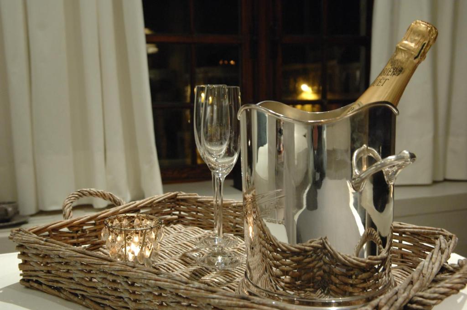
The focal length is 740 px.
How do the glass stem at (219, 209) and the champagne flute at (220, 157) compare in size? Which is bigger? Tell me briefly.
Probably the champagne flute.
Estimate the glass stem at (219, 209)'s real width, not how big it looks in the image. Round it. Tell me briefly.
I'd put it at 1 cm.
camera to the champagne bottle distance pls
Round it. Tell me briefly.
Looks like 82 cm.
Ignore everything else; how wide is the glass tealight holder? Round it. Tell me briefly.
Probably around 7 cm.
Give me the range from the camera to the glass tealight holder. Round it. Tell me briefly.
90 cm.
